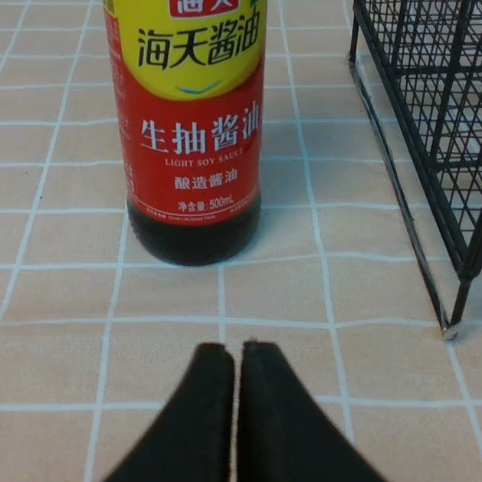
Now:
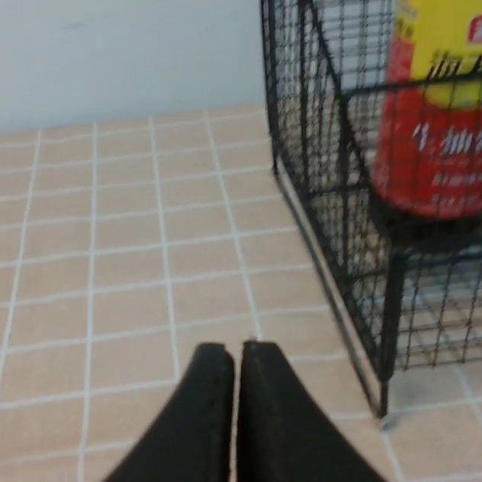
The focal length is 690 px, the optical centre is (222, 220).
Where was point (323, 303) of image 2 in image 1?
[393, 203]
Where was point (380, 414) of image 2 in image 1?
[449, 324]
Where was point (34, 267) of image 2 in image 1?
[76, 129]
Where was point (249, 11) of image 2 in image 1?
out of view
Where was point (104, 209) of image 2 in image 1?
hidden
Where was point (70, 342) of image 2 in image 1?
[108, 209]
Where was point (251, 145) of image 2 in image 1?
[325, 31]
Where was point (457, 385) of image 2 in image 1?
out of view
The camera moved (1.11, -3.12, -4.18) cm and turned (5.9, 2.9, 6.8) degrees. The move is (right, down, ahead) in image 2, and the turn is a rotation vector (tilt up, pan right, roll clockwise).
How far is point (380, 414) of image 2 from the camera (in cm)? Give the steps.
Match in image 1: (449, 324)
Lens distortion: small
Corrected for the turn = (449, 324) rotated by (-5.9, -2.9, -6.8) degrees = (430, 370)
Shift in x = 430 - 380 = 50 px
Pixels from centre = 430 - 222 = 208 px
Depth = (focal length · move right - pixels from centre · move ahead) / shift = (690 · 1.11 - 208 · (-4.18)) / 50 = (765.9 - (-869.44)) / 50 = 1635.34 / 50 = 32.7 cm
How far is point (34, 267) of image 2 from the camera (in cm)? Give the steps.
Match in image 1: (76, 129)
Lens distortion: small
Corrected for the turn = (76, 129) rotated by (-5.9, -2.9, -6.8) degrees = (35, 220)
Shift in y = 220 - 267 = -47 px
Pixels from centre = 220 - 220 = 0 px
Depth = (focal length · move down - pixels from centre · move ahead) / shift = (690 · (-3.12) - 0 · (-4.18)) / (-47) = (-2152.8 - 0) / (-47) = -2152.8 / (-47) = 45.8 cm
